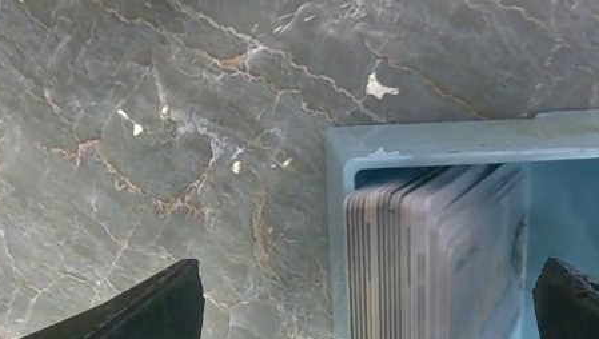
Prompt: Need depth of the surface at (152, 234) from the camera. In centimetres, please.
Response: approximately 19.0 centimetres

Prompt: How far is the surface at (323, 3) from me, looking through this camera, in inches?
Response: approximately 7.1 inches

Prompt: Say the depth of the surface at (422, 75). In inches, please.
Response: approximately 7.4 inches

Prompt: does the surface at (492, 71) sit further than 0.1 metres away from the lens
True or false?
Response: true

